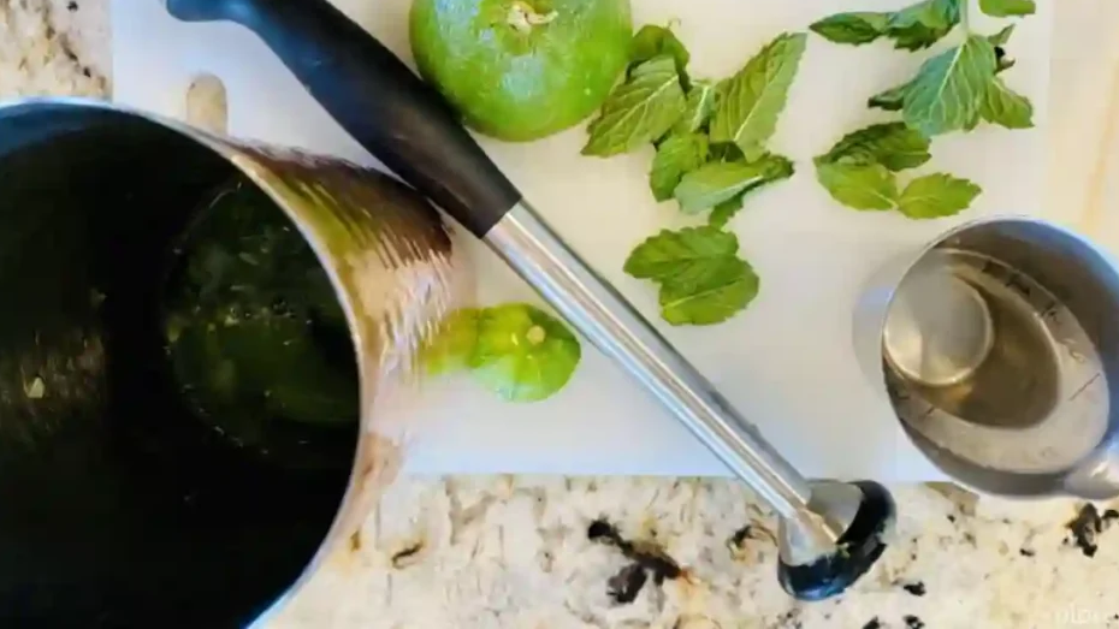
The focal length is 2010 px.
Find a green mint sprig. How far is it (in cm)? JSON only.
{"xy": [699, 164], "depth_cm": 55.6}
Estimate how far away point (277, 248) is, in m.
0.526
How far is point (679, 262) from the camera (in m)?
0.559
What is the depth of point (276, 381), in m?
0.534
